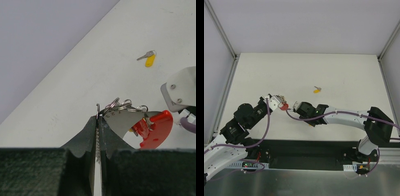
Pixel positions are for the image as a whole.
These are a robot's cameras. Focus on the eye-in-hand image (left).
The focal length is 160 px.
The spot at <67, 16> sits 62.8 centimeters from the camera.
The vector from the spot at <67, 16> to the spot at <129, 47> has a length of 28.0 centimeters.
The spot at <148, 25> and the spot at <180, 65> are 21.6 centimeters apart.
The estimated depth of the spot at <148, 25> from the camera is 55.5 centimeters.
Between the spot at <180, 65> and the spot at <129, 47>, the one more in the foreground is the spot at <180, 65>.
